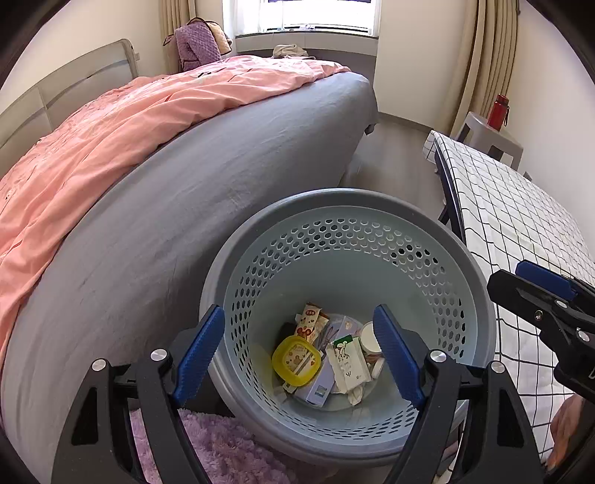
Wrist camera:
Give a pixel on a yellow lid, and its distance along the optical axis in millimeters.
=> (x=296, y=359), 332 mm
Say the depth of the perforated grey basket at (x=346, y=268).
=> 326 mm
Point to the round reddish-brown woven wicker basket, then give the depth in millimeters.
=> I'd need a view that shows the round reddish-brown woven wicker basket, and this one doesn't.
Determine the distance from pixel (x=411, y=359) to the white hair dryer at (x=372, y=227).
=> I can't see the white hair dryer here.
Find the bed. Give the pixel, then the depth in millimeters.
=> (x=193, y=179), 247 mm
